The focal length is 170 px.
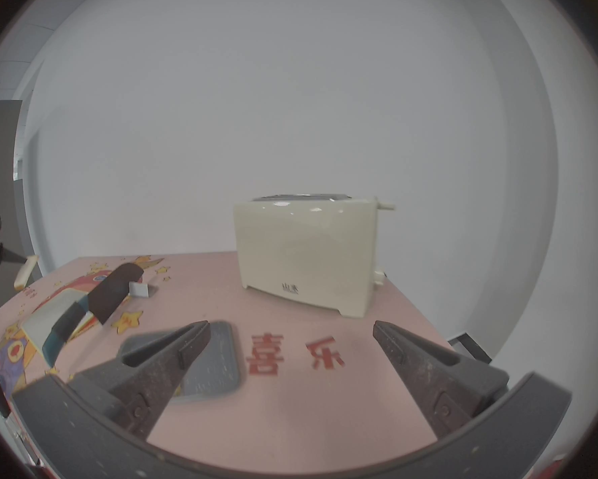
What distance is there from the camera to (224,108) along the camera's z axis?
0.438 meters

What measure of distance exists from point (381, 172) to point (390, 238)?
20.6cm

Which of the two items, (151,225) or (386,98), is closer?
(386,98)

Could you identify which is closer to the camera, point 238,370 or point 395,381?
point 395,381

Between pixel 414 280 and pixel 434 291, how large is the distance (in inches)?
4.57

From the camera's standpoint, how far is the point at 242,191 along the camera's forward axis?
508mm

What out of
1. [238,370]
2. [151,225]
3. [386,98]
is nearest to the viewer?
[238,370]

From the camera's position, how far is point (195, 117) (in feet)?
1.443

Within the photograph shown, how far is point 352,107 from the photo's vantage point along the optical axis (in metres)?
0.437

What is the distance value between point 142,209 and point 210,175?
1.021ft

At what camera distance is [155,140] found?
447 mm

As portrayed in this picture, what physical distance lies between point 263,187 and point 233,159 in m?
0.128

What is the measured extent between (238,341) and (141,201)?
635 mm

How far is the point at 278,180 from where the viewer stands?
1.643 ft

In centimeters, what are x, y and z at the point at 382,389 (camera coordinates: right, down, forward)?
(8.4, 14.8, 13.0)

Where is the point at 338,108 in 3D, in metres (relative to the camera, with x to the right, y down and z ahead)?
(0.120, -0.390, 0.440)

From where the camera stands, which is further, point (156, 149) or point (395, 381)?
point (156, 149)

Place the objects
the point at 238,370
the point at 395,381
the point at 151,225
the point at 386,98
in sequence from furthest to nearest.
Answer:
1. the point at 151,225
2. the point at 386,98
3. the point at 238,370
4. the point at 395,381

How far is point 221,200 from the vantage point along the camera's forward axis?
0.511 meters

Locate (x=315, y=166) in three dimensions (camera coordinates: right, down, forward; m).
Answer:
(0.051, -0.216, 0.489)

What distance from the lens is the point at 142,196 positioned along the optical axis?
489 mm

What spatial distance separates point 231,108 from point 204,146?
148mm

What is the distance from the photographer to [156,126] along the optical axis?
435mm
